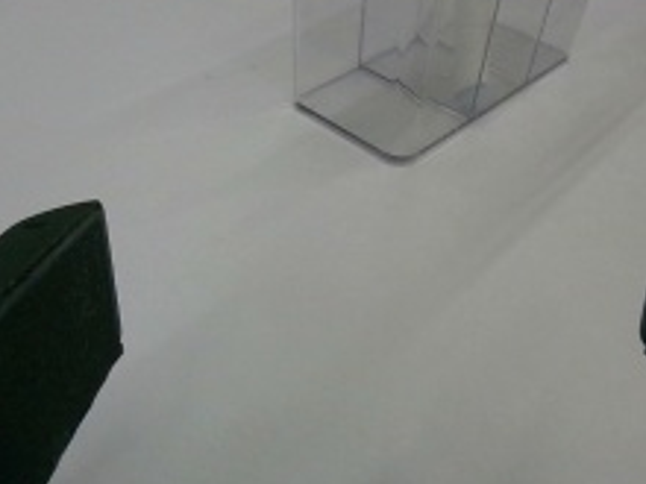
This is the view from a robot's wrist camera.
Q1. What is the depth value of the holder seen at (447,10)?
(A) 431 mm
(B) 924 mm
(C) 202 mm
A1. (C) 202 mm

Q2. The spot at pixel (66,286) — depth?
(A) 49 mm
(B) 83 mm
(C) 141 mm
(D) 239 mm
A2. (B) 83 mm

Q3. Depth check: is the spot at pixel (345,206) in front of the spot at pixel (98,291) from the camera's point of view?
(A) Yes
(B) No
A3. (B) No

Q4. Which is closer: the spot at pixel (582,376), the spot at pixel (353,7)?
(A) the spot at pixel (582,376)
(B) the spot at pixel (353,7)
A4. (A) the spot at pixel (582,376)

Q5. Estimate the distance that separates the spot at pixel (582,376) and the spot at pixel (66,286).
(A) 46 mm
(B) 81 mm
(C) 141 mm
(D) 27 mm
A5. (C) 141 mm

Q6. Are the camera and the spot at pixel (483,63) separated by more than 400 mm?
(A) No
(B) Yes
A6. (A) No

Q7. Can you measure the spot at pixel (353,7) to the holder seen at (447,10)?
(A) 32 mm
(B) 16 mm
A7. (A) 32 mm

